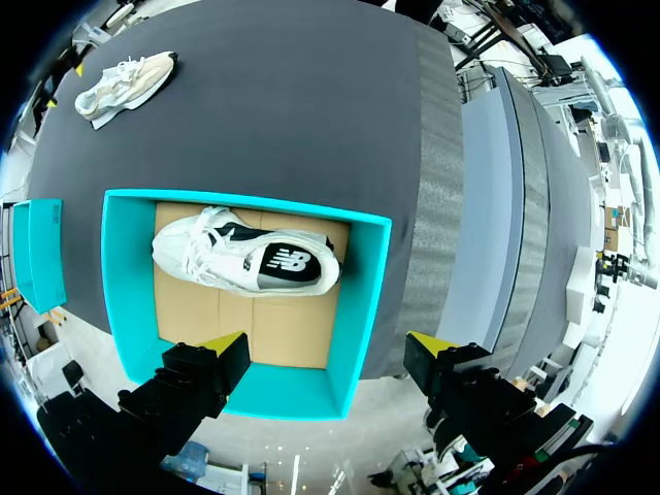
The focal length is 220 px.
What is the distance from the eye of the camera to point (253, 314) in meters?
0.354

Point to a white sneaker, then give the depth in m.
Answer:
(249, 259), 0.234 m

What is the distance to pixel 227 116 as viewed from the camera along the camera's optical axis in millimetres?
300

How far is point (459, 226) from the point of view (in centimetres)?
40.9

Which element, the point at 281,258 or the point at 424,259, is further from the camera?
the point at 424,259

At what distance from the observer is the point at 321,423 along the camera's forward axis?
1335mm

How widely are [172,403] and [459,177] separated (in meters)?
0.527

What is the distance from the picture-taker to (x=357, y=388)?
1.320m

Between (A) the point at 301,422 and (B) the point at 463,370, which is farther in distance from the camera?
(A) the point at 301,422

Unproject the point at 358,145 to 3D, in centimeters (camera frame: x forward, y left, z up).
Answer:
(34.7, -5.2, 18.7)

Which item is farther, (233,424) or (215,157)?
(233,424)

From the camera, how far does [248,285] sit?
0.234 m

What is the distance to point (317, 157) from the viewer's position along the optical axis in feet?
1.110

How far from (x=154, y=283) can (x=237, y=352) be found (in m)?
0.361

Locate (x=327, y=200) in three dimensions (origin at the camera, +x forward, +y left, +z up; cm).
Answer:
(35.1, 0.2, 8.6)

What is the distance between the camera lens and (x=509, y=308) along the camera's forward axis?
19.59 inches

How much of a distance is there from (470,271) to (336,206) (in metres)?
0.630

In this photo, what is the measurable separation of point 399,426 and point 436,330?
186.5 cm
